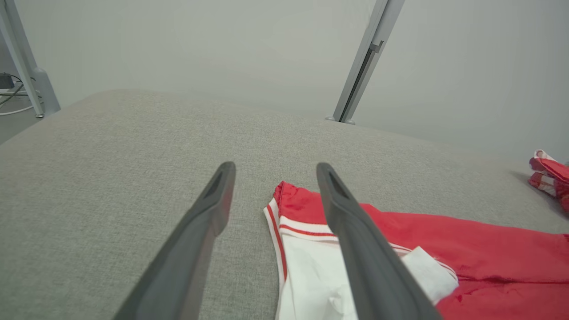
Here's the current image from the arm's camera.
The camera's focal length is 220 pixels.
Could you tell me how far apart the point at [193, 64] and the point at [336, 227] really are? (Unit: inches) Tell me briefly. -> The distance of the point at [193, 64] from the point at [336, 227] is about 28 in.
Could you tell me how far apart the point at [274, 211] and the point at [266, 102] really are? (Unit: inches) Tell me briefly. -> The distance of the point at [274, 211] from the point at [266, 102] is about 22 in.
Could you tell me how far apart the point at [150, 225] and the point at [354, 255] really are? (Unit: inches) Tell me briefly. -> The distance of the point at [150, 225] from the point at [354, 255] is about 8 in.
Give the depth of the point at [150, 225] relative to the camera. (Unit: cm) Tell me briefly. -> The depth of the point at [150, 225] is 20 cm.
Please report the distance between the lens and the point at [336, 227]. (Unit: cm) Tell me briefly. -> From where the picture was taken, the point at [336, 227] is about 8 cm away.
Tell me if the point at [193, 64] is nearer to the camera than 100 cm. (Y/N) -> Y
